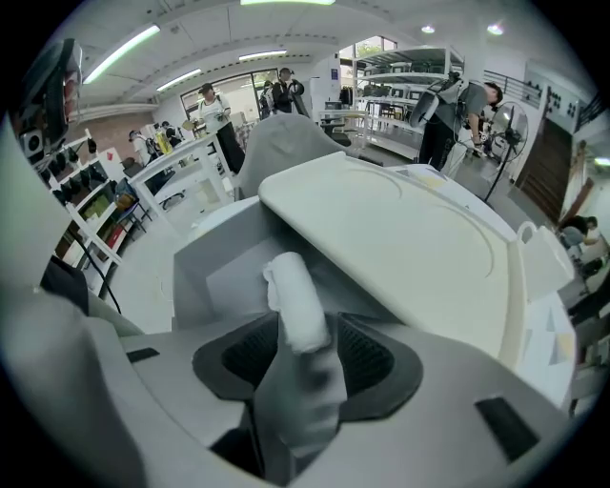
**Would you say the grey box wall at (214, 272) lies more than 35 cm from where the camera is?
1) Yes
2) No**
2)

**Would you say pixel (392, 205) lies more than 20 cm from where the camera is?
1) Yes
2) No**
2)

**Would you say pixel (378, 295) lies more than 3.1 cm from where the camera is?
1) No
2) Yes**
2)

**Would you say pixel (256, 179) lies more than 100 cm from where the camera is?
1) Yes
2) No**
2)

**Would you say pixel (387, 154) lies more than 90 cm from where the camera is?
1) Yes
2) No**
1)

